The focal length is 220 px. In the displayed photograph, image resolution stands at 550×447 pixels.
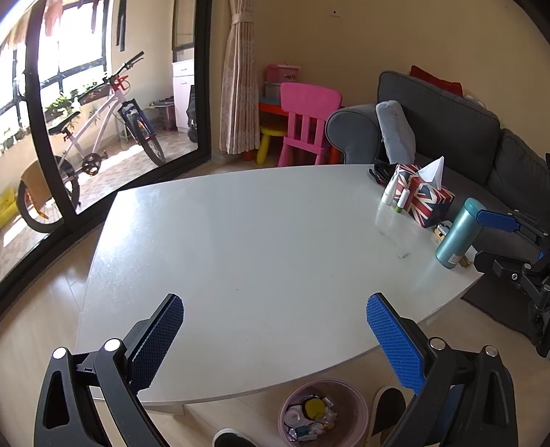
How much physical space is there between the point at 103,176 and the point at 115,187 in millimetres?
351

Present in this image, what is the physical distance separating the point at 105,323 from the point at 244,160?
5.162 feet

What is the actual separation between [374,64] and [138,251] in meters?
1.752

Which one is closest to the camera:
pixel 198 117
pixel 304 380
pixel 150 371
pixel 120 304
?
pixel 150 371

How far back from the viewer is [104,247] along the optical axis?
37.8cm

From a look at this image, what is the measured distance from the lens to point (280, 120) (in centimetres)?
150.3

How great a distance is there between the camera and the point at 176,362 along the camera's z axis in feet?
0.780

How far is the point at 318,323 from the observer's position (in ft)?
0.989

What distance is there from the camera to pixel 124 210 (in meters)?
0.475

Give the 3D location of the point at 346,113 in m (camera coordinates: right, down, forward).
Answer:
(0.276, -0.432, 0.765)

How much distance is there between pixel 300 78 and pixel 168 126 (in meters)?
1.583

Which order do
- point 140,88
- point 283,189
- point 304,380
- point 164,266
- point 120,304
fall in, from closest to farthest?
point 304,380, point 120,304, point 164,266, point 283,189, point 140,88

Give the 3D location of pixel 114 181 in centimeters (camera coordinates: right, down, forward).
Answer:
(-124.6, -34.2, 139.8)

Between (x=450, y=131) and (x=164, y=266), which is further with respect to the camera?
(x=450, y=131)

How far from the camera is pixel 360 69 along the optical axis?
127.2 centimetres

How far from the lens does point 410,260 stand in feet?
1.329

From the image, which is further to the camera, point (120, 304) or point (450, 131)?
point (450, 131)

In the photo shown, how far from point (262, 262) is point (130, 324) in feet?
0.819

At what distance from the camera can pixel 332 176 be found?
65.1 centimetres

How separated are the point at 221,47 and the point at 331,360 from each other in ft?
5.338

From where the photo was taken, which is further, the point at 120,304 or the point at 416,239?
the point at 416,239

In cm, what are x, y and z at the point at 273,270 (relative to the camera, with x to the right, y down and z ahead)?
(-0.2, 7.9, 37.4)

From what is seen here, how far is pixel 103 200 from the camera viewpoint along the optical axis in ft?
3.625
